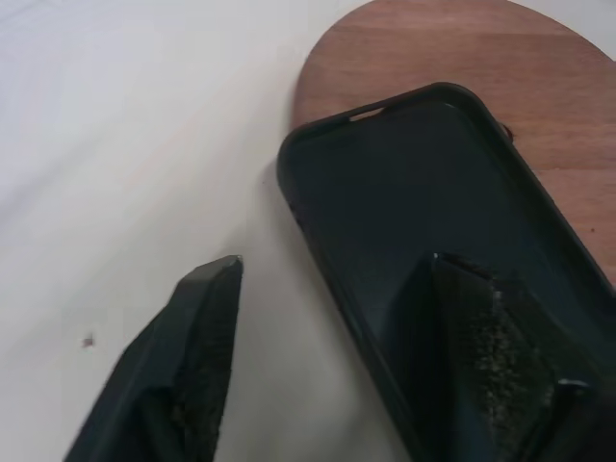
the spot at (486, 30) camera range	0.155 m.
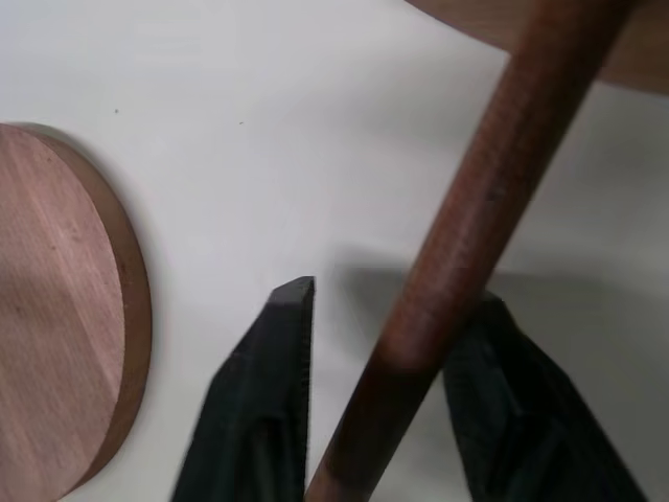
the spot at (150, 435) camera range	0.152 m.
